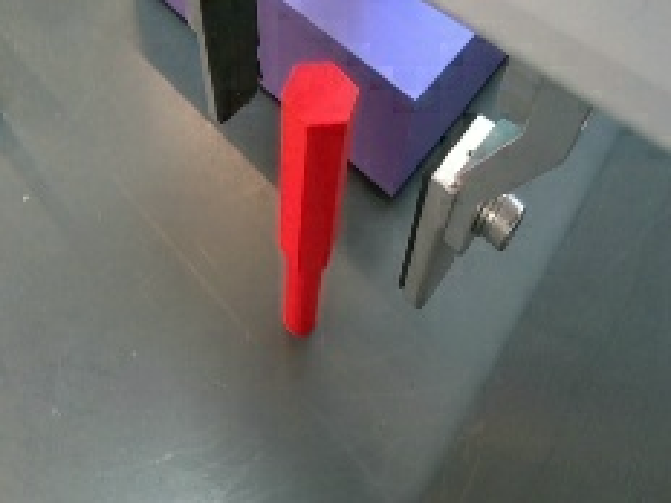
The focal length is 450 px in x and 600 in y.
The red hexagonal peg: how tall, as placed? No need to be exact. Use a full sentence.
In this pose, the height of the red hexagonal peg is 0.10 metres.
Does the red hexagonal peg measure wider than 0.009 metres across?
Yes
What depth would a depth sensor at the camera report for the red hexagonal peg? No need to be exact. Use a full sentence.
From the lens, the red hexagonal peg is about 0.13 metres away.
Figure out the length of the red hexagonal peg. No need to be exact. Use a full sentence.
Based on the photo, the length of the red hexagonal peg is estimated at 0.10 metres.
